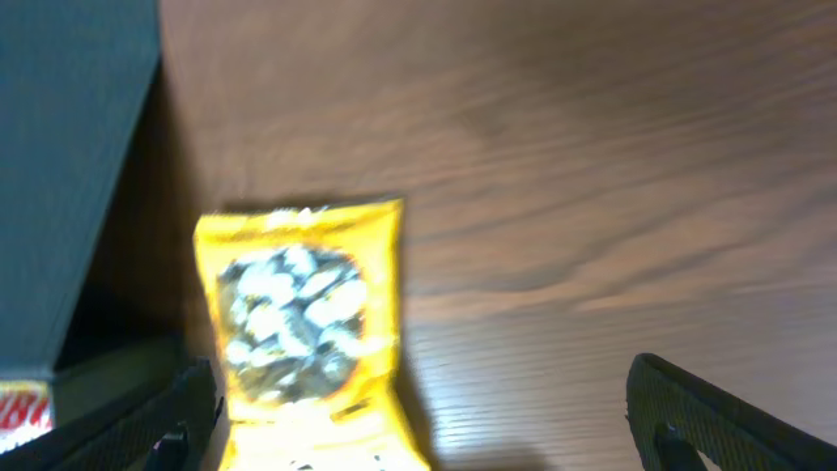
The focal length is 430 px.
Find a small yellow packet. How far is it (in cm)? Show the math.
Pixel: (297, 266)
Endpoints: (217, 351), (398, 334)
Span in pixels = √((398 - 217)² + (351 - 334)²) = 182 px
Physical span ≈ 9.5 cm
Distance = focal length × physical span / span in pixels = 430 × 9.5 / 182 = 22.4 cm
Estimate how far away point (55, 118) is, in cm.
24.1
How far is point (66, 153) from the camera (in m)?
0.227
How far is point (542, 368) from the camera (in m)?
0.225
